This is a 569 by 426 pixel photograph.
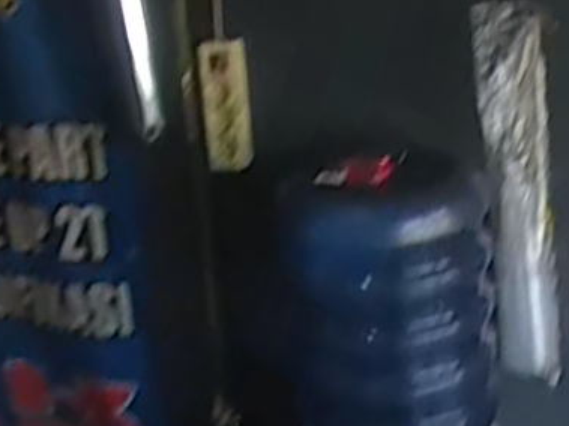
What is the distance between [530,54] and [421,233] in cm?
28.1

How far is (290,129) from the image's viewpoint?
4.080 ft

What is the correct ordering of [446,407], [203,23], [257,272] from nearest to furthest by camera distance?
[446,407] → [203,23] → [257,272]

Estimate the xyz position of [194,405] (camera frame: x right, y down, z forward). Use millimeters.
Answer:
(-151, 323, 1428)

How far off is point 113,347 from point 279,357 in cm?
28.0

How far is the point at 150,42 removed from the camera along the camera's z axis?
1.216 meters

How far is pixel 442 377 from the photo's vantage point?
1029 mm

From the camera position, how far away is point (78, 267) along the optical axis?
4.595 ft

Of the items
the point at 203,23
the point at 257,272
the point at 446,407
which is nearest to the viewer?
the point at 446,407

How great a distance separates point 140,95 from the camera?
47.68 inches

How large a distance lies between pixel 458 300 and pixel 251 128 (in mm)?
413

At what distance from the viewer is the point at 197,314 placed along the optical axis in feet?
4.490

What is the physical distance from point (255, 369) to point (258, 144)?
38.4 centimetres

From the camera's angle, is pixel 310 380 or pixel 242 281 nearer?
pixel 310 380

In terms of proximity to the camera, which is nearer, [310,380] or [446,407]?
[446,407]

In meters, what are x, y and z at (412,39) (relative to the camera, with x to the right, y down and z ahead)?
(0.180, -0.244, 1.202)

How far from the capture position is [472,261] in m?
1.004

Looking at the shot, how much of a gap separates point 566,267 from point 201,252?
52.9 cm

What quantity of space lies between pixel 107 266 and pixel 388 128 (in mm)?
512

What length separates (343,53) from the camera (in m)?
1.162

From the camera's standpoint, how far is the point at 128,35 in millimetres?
1194

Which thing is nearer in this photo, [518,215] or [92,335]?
[518,215]

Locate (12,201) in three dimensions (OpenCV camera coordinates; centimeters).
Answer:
(-45.6, -1.9, 143.1)
